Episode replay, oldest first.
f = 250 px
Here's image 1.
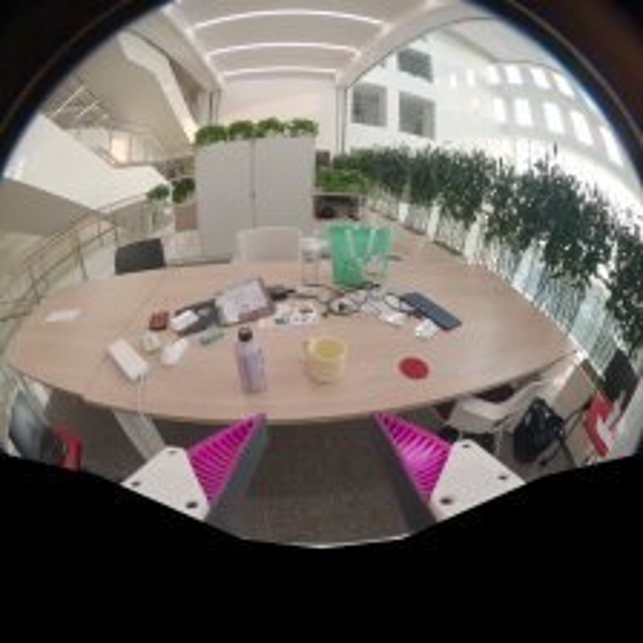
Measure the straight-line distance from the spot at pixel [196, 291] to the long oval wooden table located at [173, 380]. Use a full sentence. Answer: The spot at pixel [196, 291] and the long oval wooden table located at [173, 380] sit about 563 mm from each other.
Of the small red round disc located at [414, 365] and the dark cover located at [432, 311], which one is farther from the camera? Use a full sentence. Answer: Depth comparison of the dark cover located at [432, 311] and the small red round disc located at [414, 365]: the farther is the dark cover.
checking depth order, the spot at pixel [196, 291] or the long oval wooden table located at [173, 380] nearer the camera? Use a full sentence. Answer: Looking at the spot at pixel [196, 291] and the long oval wooden table located at [173, 380], what sits nearer the lens is the long oval wooden table located at [173, 380].
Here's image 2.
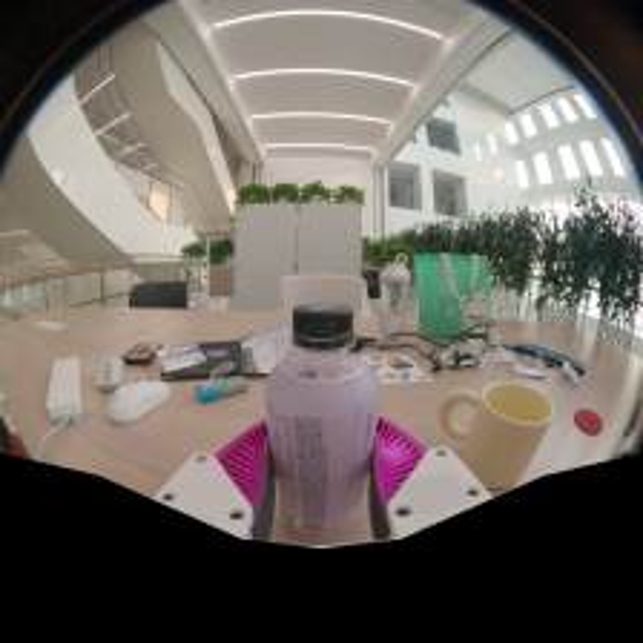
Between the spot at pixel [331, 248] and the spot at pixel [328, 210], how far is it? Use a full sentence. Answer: A string stretched from the spot at pixel [328, 210] to the spot at pixel [331, 248] would measure 483 mm.
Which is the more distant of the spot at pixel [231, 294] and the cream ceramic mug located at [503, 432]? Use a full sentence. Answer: Comparing how far the spot at pixel [231, 294] and the cream ceramic mug located at [503, 432] are from the camera, the farther is the spot at pixel [231, 294].
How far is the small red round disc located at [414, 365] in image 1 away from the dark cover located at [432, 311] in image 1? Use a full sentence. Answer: Taking depth into account, the small red round disc located at [414, 365] in image 1 and the dark cover located at [432, 311] in image 1 are 350 mm apart.
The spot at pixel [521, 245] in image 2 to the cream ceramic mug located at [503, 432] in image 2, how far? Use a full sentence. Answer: The vector from the spot at pixel [521, 245] in image 2 to the cream ceramic mug located at [503, 432] in image 2 has a length of 3242 mm.
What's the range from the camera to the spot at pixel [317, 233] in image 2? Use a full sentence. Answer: The image puts the spot at pixel [317, 233] in image 2 at a depth of 2981 mm.
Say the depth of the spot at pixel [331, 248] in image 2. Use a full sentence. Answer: The z-distance from the camera to the spot at pixel [331, 248] in image 2 is 3018 mm.
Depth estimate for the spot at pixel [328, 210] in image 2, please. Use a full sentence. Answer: The z-distance from the camera to the spot at pixel [328, 210] in image 2 is 2926 mm.
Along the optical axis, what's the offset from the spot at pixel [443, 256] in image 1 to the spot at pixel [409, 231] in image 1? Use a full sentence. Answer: The depth of the spot at pixel [409, 231] in image 1 exceeds that of the spot at pixel [443, 256] in image 1 by 668 mm.
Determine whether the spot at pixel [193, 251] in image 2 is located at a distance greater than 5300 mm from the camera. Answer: no
